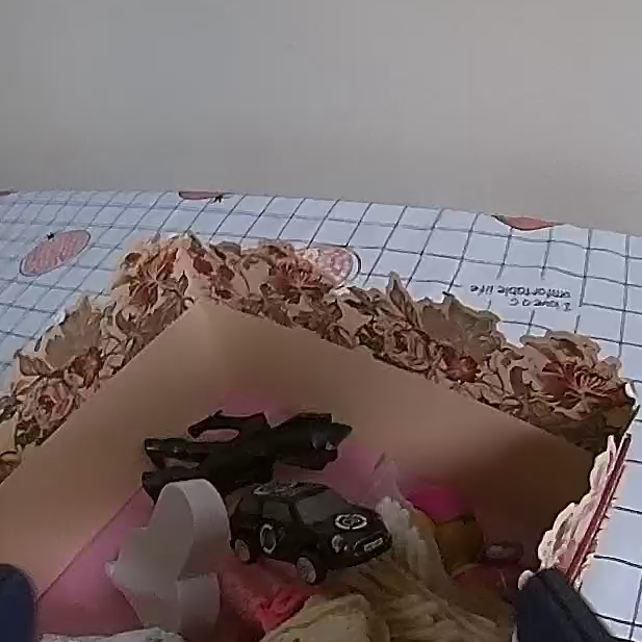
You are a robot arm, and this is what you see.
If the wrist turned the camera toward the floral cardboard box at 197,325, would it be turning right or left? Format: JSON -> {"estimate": "left"}
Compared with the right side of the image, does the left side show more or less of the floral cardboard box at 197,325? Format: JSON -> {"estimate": "more"}
